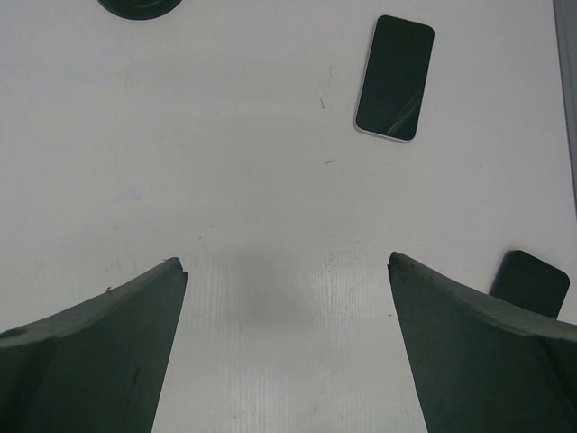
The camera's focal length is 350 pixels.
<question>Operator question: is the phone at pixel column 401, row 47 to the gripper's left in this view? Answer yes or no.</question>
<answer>No.</answer>
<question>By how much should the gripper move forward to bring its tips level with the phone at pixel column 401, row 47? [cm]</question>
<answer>Around 33.1 centimetres.</answer>
